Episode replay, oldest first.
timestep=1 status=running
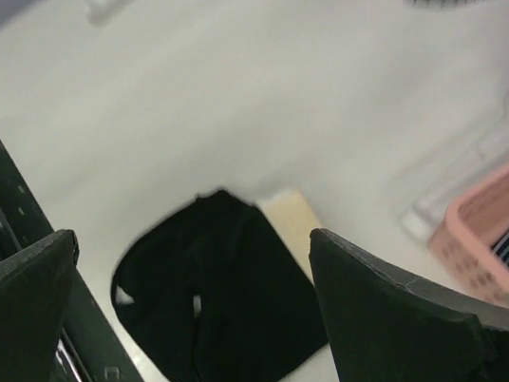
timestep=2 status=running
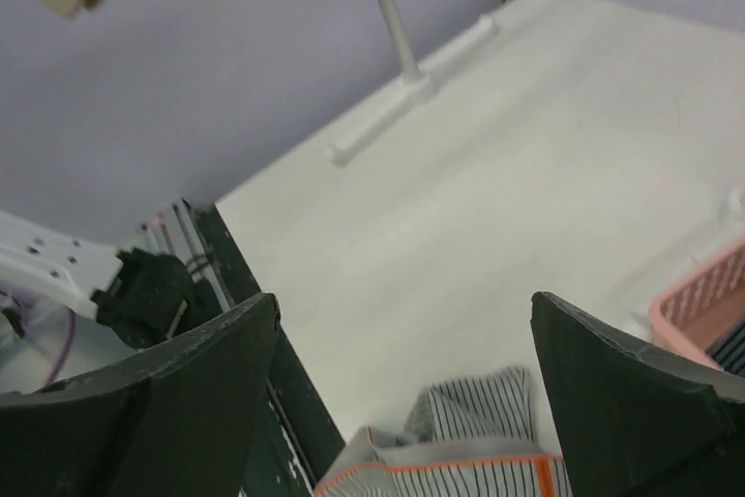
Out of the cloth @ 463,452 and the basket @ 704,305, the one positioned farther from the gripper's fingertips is the basket.
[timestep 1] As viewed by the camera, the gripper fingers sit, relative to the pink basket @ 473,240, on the left.
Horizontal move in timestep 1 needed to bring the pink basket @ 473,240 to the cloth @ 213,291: left.
